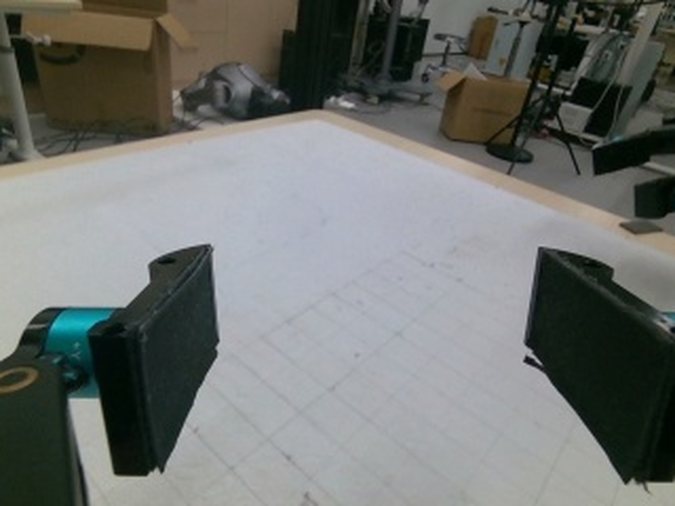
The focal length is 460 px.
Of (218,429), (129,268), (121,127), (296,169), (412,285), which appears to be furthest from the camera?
(121,127)

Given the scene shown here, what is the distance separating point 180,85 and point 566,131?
8.003ft

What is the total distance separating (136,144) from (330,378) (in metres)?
0.373

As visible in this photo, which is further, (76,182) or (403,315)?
(76,182)

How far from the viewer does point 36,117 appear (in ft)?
7.009

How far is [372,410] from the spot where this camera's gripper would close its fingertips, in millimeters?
118

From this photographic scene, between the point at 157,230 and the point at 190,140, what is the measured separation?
0.202 m

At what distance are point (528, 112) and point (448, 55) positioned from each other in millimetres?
1900

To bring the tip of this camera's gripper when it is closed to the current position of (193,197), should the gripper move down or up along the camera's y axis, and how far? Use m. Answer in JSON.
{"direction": "up", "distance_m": 0.052}

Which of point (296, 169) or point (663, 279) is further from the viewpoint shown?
point (296, 169)

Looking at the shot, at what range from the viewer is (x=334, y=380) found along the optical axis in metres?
0.224

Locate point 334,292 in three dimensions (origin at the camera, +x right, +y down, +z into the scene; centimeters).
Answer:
(-0.2, 2.4, 28.4)

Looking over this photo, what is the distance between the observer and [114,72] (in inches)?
79.28

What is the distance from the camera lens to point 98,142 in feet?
6.703

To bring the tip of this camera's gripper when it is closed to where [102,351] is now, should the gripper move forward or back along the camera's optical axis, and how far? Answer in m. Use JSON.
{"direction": "back", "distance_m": 0.049}

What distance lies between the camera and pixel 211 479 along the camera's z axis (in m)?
0.173

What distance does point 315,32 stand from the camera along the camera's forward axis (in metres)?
1.295

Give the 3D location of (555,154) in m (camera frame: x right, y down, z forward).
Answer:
(1.328, -0.598, 2.807)

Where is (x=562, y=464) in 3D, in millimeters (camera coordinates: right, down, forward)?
(98, 93, 202)

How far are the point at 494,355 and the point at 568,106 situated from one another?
3190mm

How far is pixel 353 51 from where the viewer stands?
361.7 centimetres

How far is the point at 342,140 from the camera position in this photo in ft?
1.774

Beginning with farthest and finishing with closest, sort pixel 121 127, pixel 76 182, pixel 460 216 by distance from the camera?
pixel 121 127 → pixel 460 216 → pixel 76 182

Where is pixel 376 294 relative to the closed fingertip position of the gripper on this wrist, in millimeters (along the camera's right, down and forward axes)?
(17, 18, 176)

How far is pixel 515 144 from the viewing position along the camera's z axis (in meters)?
2.705

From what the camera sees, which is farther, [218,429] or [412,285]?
[412,285]

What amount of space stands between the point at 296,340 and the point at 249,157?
0.261 m
